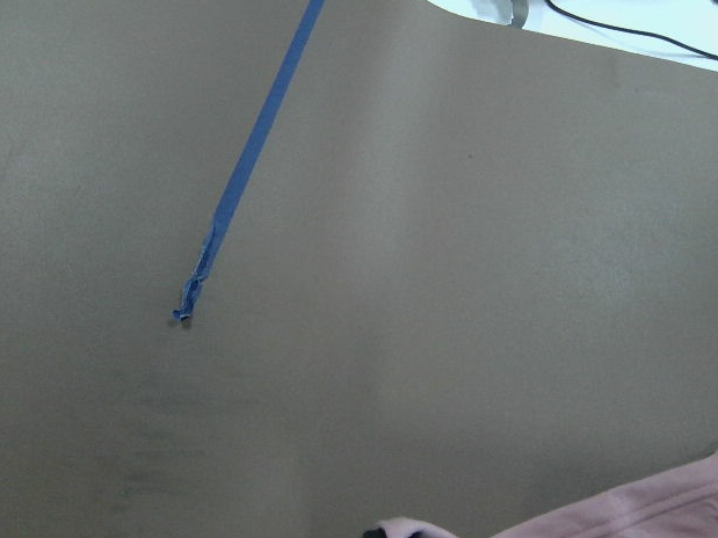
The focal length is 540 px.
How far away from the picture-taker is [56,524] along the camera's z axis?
0.215 m

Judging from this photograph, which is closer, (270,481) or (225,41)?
(270,481)

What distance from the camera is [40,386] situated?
0.789 feet

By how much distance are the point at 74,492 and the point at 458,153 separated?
254 millimetres

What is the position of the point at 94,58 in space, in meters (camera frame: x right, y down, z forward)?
(-0.164, -0.131, 0.334)

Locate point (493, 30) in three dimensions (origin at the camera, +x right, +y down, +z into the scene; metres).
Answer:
(0.090, -0.160, 0.363)

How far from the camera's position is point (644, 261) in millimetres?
286

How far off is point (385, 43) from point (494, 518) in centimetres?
28.5

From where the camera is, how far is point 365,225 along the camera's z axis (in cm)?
28.8

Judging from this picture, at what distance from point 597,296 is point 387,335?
0.362 feet

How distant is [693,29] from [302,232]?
0.492 metres

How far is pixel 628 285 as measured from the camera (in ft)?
0.916

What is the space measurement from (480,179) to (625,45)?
1.076 ft

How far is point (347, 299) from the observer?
268mm

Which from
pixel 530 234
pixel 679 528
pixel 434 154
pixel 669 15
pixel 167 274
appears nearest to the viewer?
pixel 679 528

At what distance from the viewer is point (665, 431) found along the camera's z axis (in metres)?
0.246

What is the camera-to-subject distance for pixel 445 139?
318mm

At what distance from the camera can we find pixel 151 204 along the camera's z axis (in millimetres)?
287

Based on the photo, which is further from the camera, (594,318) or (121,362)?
(594,318)

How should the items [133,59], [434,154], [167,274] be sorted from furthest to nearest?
[133,59], [434,154], [167,274]

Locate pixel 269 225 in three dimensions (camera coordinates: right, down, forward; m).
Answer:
(-0.047, -0.023, 0.285)

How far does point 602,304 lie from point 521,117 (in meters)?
0.125

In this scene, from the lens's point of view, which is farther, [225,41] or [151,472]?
[225,41]
